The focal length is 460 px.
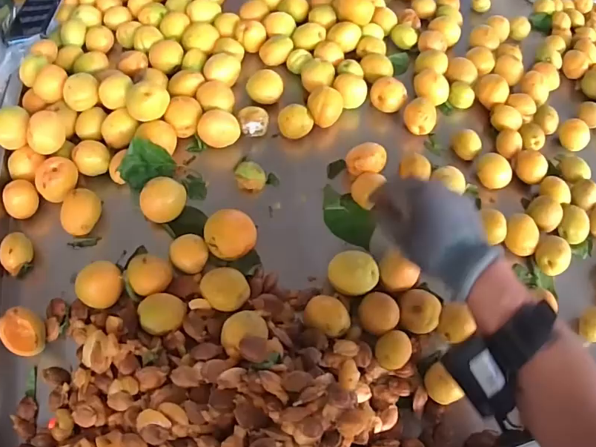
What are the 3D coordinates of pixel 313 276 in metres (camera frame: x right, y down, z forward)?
(0.017, 0.058, 0.494)

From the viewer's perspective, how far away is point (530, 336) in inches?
12.14

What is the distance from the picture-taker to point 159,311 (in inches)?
17.11

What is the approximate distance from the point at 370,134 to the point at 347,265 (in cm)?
24.4

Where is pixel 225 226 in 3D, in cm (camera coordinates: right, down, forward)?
(-7.6, 0.3, 47.7)

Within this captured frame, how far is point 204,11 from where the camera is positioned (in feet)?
2.116

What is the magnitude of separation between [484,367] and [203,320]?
0.268 meters

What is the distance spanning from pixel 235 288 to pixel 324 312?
91 mm

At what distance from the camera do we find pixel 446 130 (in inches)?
24.37

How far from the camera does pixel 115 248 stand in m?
0.505

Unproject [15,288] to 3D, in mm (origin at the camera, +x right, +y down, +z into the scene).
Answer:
(-347, 82, 482)

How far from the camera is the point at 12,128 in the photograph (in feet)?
1.545

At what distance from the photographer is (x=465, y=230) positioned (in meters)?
0.358

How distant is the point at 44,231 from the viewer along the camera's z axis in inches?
19.93

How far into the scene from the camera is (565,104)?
67.4 centimetres

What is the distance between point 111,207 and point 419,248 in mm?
378

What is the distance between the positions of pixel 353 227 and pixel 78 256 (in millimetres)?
326
